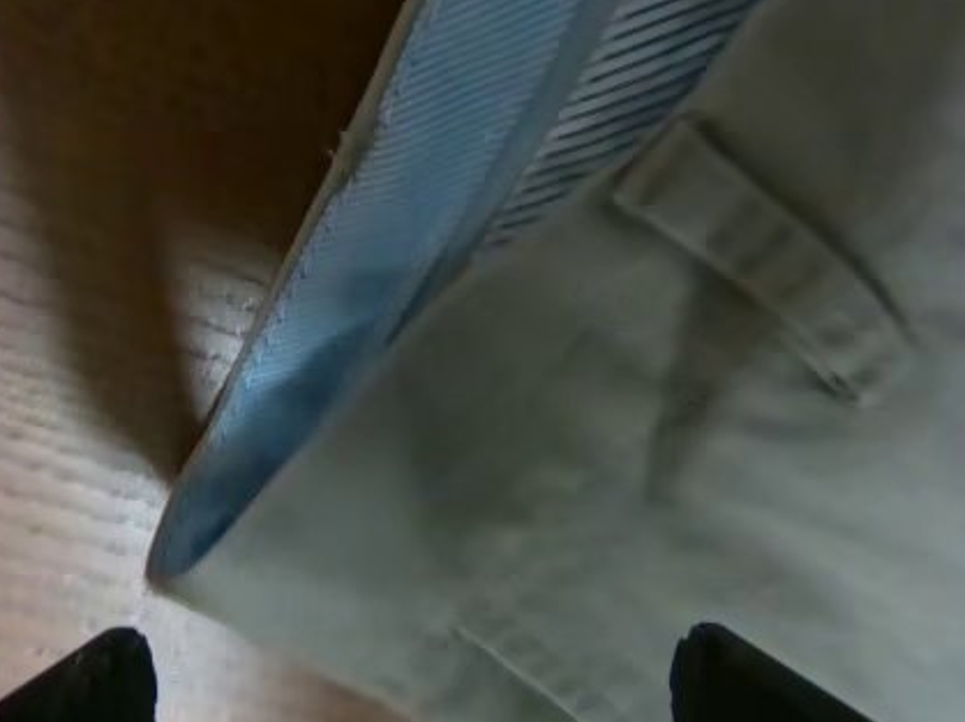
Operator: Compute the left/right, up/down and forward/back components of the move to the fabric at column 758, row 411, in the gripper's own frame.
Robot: right by 2.0 inches, up by 0.9 inches, forward by 1.1 inches
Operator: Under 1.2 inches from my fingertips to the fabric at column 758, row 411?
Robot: no
